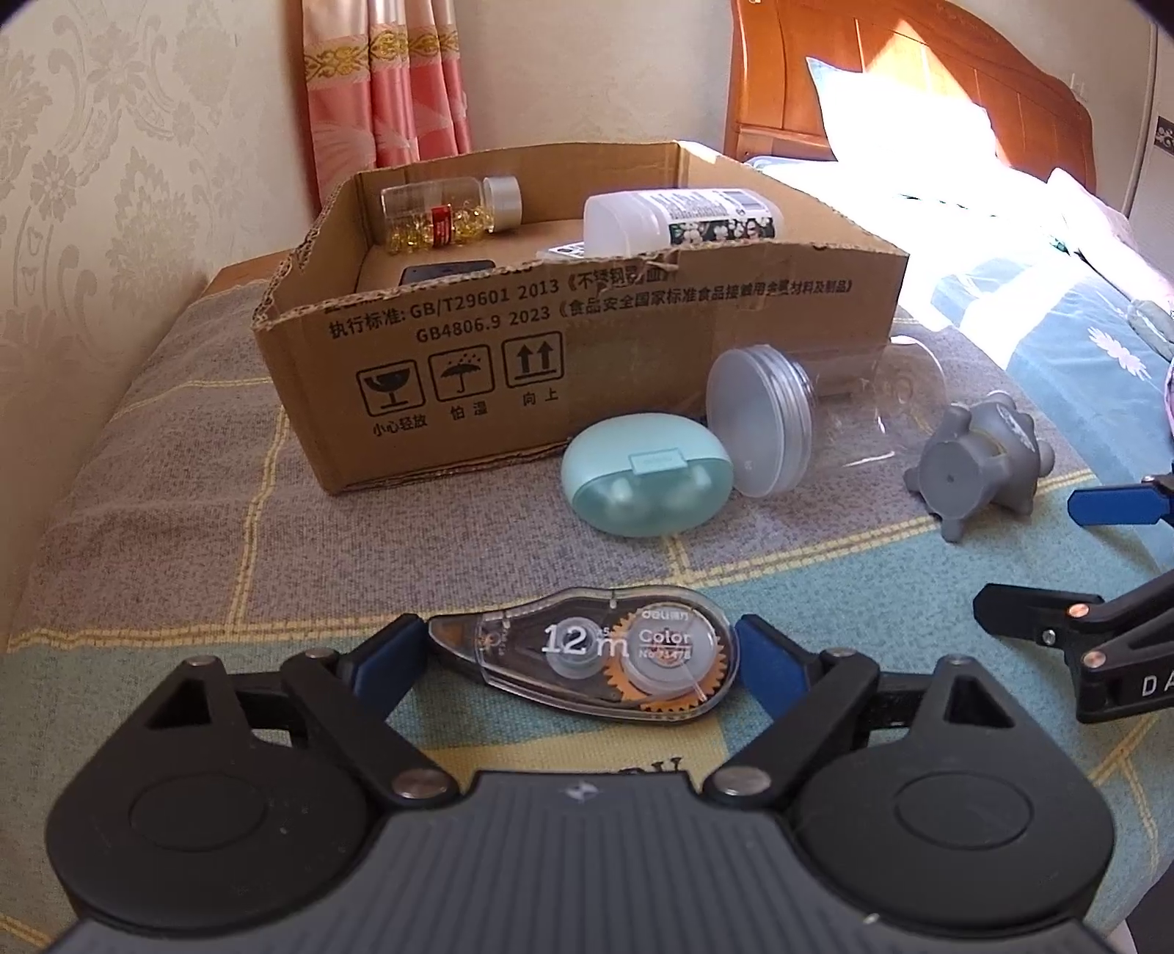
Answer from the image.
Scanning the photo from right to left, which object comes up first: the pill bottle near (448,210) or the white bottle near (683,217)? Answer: the white bottle
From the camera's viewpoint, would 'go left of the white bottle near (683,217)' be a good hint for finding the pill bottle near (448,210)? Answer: yes
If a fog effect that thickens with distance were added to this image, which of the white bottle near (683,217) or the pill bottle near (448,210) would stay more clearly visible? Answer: the white bottle
